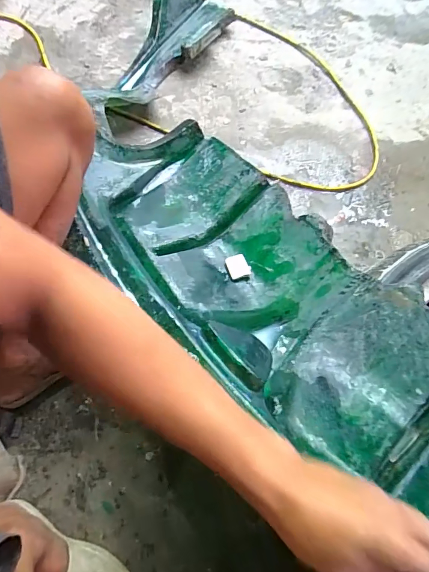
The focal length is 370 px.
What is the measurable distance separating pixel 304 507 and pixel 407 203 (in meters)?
0.862

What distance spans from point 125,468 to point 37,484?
14.5 centimetres

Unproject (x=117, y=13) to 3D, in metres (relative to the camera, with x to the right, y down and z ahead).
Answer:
(-0.299, -0.839, 1.151)

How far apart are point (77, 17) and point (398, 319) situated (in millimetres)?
1259

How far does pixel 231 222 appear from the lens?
2.114ft

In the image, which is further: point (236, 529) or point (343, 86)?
point (343, 86)

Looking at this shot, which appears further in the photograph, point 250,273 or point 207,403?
point 250,273

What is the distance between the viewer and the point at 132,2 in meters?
1.175

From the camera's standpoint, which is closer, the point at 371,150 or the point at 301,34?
the point at 371,150

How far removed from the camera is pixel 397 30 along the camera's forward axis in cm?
119.3

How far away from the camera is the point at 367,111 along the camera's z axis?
1052 millimetres

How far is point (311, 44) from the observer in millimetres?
1143

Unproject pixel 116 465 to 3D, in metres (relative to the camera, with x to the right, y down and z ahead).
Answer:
(-0.172, 0.315, 0.655)

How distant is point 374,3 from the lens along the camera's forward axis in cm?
123.9

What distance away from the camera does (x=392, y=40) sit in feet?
3.843

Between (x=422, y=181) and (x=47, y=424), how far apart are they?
1.020 metres

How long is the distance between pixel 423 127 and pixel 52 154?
101.1 cm

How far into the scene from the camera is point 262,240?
60.9cm

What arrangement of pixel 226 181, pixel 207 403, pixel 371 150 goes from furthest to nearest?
pixel 371 150, pixel 226 181, pixel 207 403

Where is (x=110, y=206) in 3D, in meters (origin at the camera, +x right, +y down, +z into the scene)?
(-0.174, -0.134, 0.628)

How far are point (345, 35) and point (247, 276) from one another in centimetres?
100.9

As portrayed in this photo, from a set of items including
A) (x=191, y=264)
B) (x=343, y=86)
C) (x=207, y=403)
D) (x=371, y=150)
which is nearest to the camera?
(x=207, y=403)

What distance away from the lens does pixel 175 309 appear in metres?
0.512
